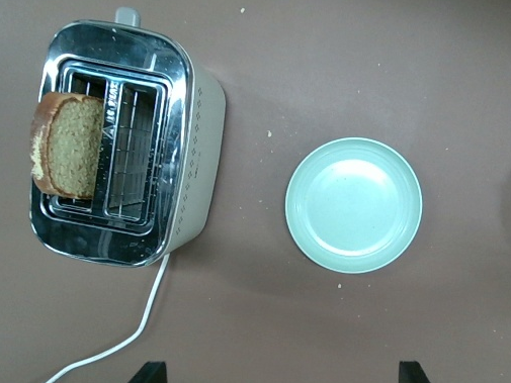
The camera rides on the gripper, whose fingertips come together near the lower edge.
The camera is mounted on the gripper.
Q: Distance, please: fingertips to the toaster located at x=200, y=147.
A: Approximately 351 millimetres.
